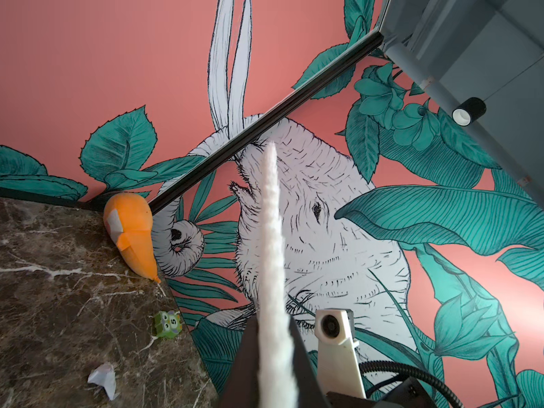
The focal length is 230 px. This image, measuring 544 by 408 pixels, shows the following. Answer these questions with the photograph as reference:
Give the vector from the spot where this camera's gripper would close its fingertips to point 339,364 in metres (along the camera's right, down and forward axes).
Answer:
(0.071, 0.107, 0.147)

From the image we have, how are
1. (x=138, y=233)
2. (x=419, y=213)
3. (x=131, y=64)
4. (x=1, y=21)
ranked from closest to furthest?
(x=1, y=21)
(x=131, y=64)
(x=138, y=233)
(x=419, y=213)

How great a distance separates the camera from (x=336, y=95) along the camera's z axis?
29.25 inches

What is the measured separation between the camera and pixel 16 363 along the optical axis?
30.0cm

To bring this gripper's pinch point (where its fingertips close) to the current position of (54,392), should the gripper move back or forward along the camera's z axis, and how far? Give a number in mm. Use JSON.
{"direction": "forward", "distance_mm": 223}

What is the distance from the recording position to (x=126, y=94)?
430mm

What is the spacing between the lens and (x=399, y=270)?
2.074ft

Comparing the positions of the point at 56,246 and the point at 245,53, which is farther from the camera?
the point at 245,53

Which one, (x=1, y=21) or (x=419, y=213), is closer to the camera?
(x=1, y=21)

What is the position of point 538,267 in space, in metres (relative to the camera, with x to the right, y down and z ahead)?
(0.665, 0.148, 0.577)

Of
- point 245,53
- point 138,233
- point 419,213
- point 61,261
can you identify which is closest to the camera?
point 61,261

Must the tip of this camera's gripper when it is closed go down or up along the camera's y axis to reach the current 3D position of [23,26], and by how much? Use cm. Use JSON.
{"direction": "up", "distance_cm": 25.9}

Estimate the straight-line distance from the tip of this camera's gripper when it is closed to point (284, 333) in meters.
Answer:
0.016

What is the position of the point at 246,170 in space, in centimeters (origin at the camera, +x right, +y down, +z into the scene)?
(-8.5, -10.4, 75.3)

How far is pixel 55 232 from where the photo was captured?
0.444 meters

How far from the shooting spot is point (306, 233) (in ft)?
2.277

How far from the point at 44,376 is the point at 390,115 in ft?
2.996

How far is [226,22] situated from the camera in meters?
0.431

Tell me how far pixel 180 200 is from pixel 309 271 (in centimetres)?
47.1

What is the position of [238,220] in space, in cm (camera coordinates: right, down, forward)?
(-10.9, 4.9, 73.2)

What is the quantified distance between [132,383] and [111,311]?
12.9 cm

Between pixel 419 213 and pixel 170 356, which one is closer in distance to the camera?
pixel 170 356

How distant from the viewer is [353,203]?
0.682 metres

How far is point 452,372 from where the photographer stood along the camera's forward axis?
1.913 feet

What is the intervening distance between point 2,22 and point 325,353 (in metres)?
0.525

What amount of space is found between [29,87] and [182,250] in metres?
0.514

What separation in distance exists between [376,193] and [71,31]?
2.347 feet
